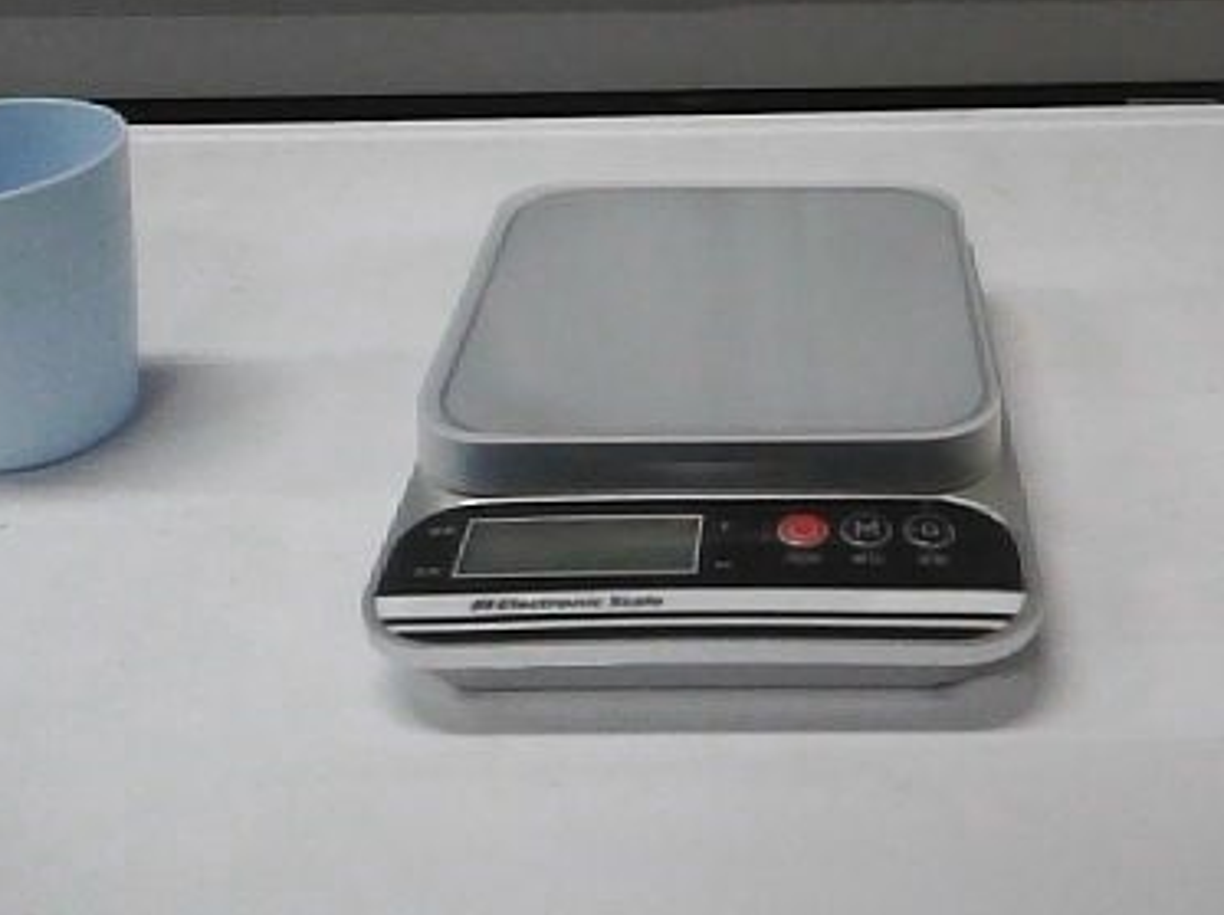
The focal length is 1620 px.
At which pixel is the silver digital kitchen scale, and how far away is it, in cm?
(707, 464), 38.6 cm
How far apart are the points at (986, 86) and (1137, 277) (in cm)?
16.7
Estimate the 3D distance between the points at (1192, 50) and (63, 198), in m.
0.44
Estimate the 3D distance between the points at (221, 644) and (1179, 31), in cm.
44.8
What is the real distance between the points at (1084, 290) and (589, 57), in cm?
25.1
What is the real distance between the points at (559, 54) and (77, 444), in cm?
28.5
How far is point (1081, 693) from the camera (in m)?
0.35
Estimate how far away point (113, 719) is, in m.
0.34
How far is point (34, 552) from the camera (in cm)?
39.7
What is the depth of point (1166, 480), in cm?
41.8
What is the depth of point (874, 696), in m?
0.35
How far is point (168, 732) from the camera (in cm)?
34.0
